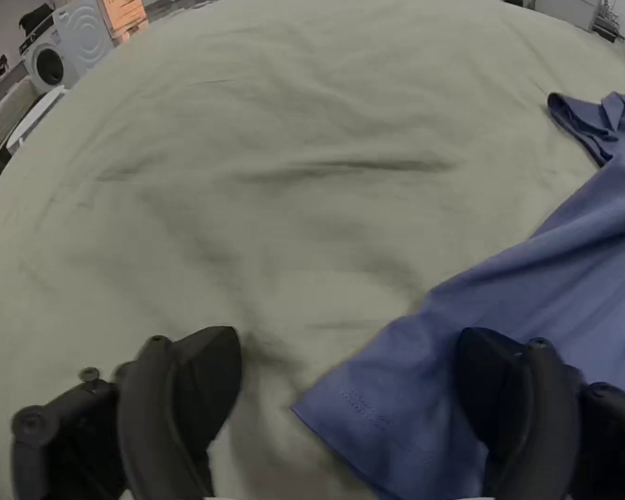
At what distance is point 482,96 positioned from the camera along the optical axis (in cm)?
16.1

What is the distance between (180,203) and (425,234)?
5.32 inches

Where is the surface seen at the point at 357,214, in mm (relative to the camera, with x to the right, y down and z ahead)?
(22, -17, 127)

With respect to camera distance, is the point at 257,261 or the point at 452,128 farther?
the point at 452,128

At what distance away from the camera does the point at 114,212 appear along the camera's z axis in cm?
15.3

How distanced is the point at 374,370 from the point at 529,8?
13.124 feet

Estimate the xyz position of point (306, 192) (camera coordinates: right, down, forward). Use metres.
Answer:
(-0.003, -0.030, 0.137)

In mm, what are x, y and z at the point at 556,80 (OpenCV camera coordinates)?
(276, -186, 172)

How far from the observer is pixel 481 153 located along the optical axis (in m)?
0.134

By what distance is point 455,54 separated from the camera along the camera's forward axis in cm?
20.0

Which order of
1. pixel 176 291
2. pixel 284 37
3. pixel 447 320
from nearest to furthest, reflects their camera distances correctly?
pixel 447 320
pixel 176 291
pixel 284 37

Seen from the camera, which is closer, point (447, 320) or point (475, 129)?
point (447, 320)

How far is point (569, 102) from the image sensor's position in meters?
0.131

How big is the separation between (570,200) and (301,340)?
6.69 inches

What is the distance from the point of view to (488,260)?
103 millimetres

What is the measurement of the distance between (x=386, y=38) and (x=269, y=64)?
0.138 metres

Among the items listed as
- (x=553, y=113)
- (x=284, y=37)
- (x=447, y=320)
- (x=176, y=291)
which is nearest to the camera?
(x=447, y=320)

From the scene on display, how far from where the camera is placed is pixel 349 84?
0.181m

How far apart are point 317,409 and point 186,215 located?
0.117m

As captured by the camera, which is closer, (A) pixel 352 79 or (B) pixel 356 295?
(B) pixel 356 295

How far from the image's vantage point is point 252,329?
108 millimetres

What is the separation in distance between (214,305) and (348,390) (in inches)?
2.62

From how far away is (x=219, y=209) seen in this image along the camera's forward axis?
139 mm
